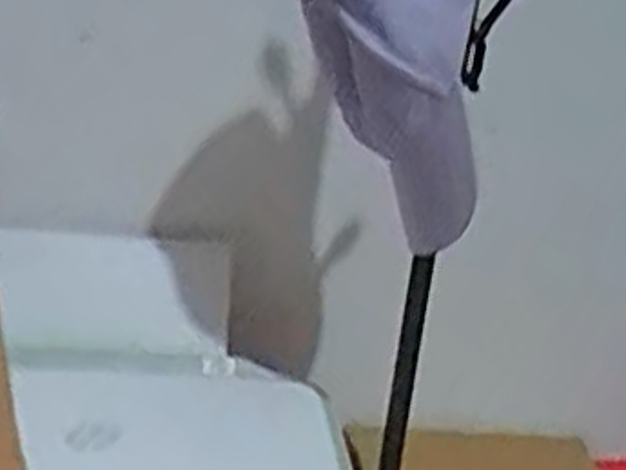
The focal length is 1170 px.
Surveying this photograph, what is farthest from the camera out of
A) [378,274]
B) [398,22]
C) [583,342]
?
[583,342]

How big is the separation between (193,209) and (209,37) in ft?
0.540

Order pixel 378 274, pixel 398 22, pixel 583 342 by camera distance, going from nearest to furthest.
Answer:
pixel 398 22 < pixel 378 274 < pixel 583 342

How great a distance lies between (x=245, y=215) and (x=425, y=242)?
1.134 feet

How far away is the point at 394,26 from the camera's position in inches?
34.82

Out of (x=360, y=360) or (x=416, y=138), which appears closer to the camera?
(x=416, y=138)

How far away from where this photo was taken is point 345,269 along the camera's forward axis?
1.128 meters

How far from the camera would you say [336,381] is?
3.915 feet

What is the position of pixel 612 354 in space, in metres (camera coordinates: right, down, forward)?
(0.326, 0.131, 1.265)

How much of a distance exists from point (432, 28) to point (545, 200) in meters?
0.485

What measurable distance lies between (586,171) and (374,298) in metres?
0.299

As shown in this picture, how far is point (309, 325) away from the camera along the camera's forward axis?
3.954ft

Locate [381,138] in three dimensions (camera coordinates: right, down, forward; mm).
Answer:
(54, -75, 907)

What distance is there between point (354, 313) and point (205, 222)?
168 millimetres

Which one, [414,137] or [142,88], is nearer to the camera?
[414,137]

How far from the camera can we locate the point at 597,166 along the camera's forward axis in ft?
3.997

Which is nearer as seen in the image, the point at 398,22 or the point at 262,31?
the point at 398,22

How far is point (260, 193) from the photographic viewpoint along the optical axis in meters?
1.204

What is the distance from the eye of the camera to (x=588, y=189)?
1.236m

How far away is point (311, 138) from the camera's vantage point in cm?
110.8

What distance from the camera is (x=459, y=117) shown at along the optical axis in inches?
34.77

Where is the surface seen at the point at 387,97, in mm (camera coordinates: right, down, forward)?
(57, -105, 885)

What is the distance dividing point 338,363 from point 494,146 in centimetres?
39.1
